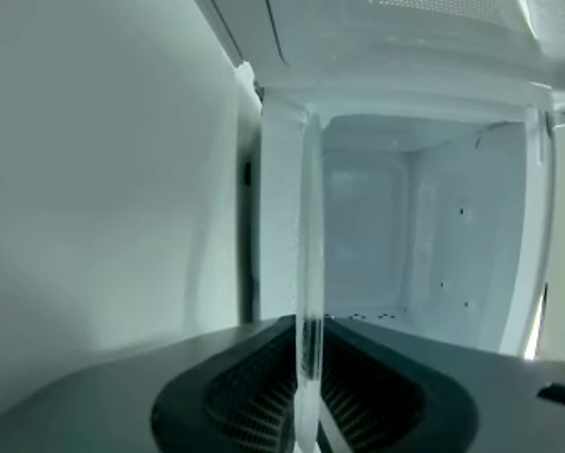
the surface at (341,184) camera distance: 382 mm
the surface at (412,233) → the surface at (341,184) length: 138 mm
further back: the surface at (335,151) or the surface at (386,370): The surface at (335,151)
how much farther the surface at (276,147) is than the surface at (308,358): 48 mm
